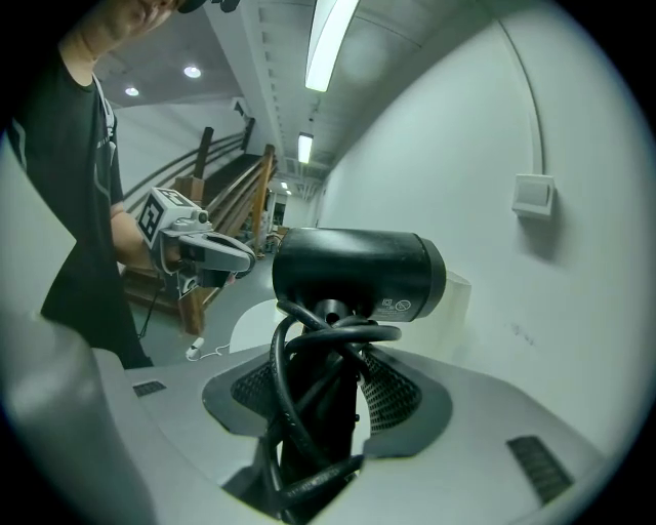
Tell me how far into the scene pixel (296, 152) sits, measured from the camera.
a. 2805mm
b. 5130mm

a

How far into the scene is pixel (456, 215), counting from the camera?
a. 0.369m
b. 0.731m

a

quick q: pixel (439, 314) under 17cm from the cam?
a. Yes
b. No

b

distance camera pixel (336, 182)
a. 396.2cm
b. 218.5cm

b

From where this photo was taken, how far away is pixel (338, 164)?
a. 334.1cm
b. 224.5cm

b

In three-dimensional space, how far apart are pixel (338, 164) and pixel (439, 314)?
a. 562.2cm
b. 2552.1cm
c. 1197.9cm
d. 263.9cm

d

